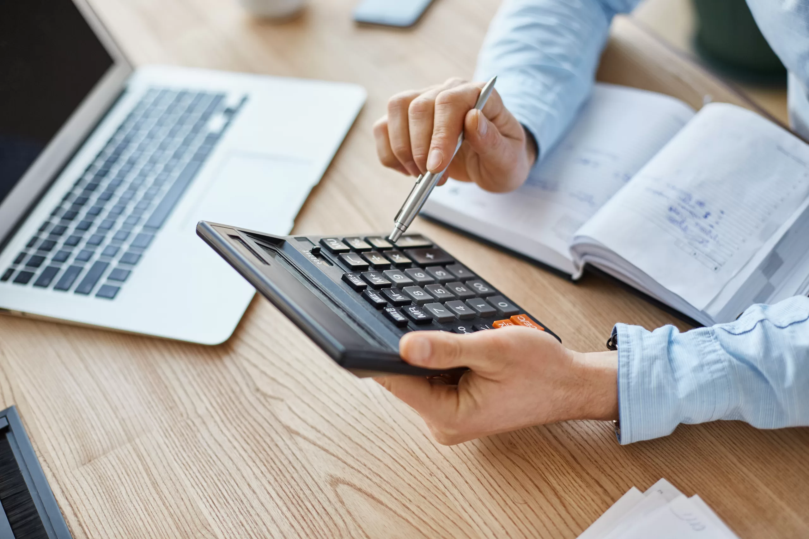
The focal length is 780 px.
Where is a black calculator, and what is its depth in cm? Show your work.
Location: (366, 291)
Opposite edges: (197, 233), (556, 337)
Span in pixels = sqrt((556 - 197)^2 + (337 - 233)^2) = 374 px
Physical span: about 19.9 cm
Depth = focal length * physical span / span in pixels = 780 * 19.9 / 374 = 41.5 cm
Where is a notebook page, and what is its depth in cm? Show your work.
Location: (568, 175)
Opposite edges: (476, 233), (682, 103)
Span in pixels = sqrt((682 - 476)^2 + (233 - 103)^2) = 244 px
Physical span: about 17.4 cm
Depth = focal length * physical span / span in pixels = 780 * 17.4 / 244 = 55.6 cm
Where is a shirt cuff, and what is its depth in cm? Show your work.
Location: (669, 380)
Opposite edges: (618, 405), (725, 353)
Span in pixels = sqrt((725 - 618)^2 + (405 - 353)^2) = 119 px
Physical span: about 6.4 cm
Depth = focal length * physical span / span in pixels = 780 * 6.4 / 119 = 41.9 cm
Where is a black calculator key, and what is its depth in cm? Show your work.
Location: (429, 256)
Opposite edges: (404, 253), (454, 259)
Span in pixels = sqrt((454 - 404)^2 + (259 - 253)^2) = 50 px
Physical span: about 3.1 cm
Depth = focal length * physical span / span in pixels = 780 * 3.1 / 50 = 48.4 cm
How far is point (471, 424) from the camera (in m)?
0.408
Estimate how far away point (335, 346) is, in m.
0.352
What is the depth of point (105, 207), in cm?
59.1
